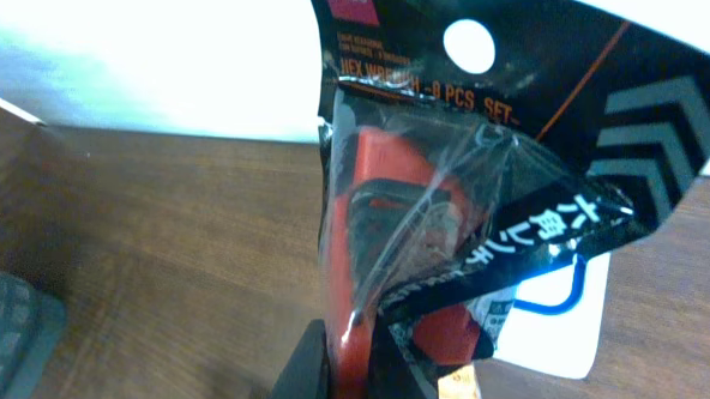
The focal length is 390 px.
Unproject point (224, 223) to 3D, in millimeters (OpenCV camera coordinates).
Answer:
(-135, 25, 400)

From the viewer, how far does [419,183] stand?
0.10m

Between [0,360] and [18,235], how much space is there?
256 mm

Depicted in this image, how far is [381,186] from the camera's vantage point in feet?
0.32

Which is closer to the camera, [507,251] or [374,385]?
[374,385]

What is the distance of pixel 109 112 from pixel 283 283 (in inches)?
14.67

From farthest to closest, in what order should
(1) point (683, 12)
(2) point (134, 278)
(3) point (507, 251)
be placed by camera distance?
(2) point (134, 278) > (1) point (683, 12) > (3) point (507, 251)

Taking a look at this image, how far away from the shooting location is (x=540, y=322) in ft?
0.65

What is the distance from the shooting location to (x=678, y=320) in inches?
8.90

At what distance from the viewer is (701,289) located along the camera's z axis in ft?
0.75

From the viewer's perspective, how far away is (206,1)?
0.25m

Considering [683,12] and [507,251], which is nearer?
[507,251]

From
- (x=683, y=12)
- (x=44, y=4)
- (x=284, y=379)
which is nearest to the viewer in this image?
(x=284, y=379)

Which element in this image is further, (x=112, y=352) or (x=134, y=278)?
(x=134, y=278)

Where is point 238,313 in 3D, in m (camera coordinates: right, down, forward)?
(-0.105, 0.102, 0.347)

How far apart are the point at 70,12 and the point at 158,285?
0.26m

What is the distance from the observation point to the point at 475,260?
97mm

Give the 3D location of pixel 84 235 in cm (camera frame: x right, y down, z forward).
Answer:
(-34.9, 4.7, 49.1)

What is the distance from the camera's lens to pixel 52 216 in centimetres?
54.1

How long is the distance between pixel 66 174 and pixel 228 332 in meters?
0.43

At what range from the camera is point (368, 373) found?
0.240 feet

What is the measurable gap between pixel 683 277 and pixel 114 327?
48.6cm

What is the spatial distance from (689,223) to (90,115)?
68.1 cm
